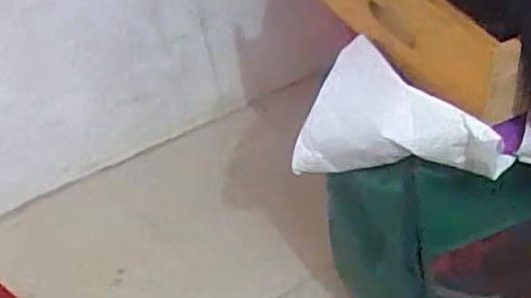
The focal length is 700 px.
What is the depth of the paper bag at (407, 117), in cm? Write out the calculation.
Edge pixels: (293, 151), (514, 157)
Actual size ≈ 24.6 cm
Size in pixels = √((514 − 293)² + (157 − 151)²) = 221 px
Distance from the camera = focal length × actual size / size in pixels = 700 × 24.6 / 221 = 77.9 cm
